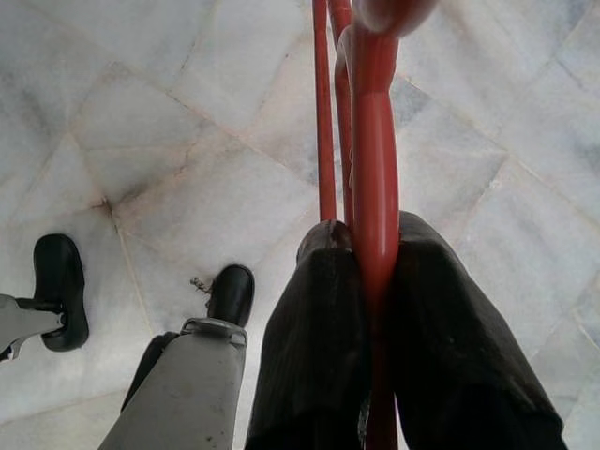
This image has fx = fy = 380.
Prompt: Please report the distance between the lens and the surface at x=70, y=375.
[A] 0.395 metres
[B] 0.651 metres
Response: [B] 0.651 metres

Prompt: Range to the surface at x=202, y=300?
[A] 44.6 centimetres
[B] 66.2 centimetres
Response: [B] 66.2 centimetres

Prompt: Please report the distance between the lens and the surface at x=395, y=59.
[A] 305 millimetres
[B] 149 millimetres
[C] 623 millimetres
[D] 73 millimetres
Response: [D] 73 millimetres

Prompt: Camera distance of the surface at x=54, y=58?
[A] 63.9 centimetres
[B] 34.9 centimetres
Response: [A] 63.9 centimetres

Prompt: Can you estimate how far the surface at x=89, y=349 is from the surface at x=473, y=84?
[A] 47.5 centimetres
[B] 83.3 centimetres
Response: [B] 83.3 centimetres

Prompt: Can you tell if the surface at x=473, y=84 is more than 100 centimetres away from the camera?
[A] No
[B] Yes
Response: [A] No

